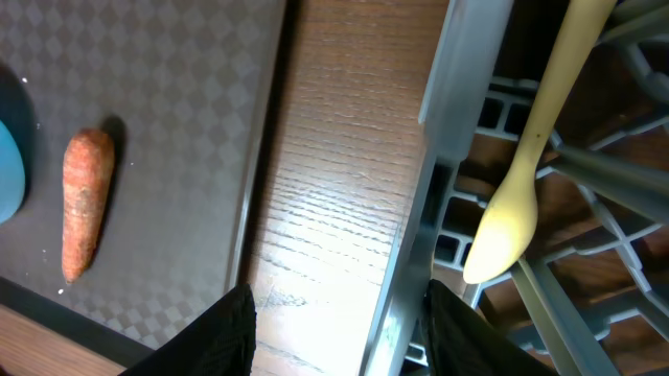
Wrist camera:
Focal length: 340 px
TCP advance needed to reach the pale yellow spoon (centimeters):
4.8
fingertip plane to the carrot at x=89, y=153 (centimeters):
12.4
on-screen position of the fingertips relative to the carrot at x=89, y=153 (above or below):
below
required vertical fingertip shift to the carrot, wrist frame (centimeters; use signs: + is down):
-0.4
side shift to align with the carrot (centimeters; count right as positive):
-15.0
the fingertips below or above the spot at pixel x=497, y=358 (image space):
above
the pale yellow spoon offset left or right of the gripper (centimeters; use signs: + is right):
7.2
